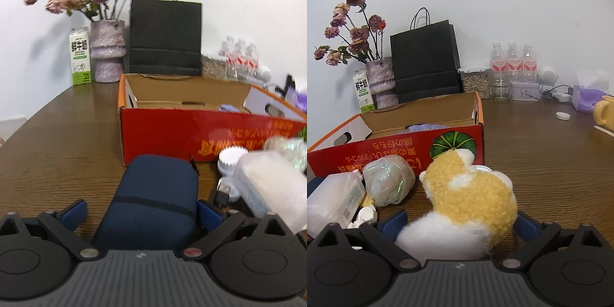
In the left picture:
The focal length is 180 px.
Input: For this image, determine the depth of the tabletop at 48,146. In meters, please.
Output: about 0.243 m
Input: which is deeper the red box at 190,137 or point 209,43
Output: point 209,43
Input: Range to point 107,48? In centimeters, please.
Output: about 52.6 cm
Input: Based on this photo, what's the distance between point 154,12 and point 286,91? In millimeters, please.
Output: about 763 mm
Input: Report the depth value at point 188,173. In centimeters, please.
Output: about 15.2 cm
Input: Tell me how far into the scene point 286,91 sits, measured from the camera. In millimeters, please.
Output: about 707 mm
